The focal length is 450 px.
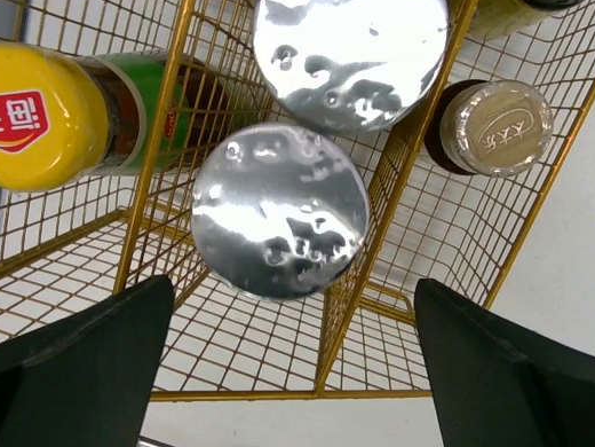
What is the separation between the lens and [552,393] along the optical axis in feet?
0.211

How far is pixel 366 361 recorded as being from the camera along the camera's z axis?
0.357 metres

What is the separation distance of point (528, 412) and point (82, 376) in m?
0.085

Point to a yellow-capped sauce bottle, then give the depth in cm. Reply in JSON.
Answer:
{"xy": [28, 116], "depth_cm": 9.8}

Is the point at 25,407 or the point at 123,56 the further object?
the point at 123,56

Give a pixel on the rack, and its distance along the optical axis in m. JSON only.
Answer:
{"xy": [338, 330], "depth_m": 0.186}

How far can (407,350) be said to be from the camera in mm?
347

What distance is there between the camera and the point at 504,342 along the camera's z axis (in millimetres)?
87

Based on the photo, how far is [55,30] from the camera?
0.319 m

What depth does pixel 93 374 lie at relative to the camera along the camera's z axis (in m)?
0.097

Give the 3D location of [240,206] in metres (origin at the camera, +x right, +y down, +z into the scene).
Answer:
(-0.016, -0.005, 0.130)

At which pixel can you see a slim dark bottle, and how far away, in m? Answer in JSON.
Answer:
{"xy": [496, 126], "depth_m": 0.127}

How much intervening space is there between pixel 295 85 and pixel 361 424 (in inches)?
12.74

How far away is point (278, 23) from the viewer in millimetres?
128

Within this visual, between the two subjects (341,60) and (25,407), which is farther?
(341,60)

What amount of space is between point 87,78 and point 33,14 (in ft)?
0.916

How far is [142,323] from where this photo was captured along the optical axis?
125 mm

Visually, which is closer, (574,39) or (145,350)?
(145,350)

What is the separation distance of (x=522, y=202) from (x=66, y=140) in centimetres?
30.2

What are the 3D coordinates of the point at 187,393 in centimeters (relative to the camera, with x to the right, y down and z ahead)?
(-4.4, 6.7, 17.6)
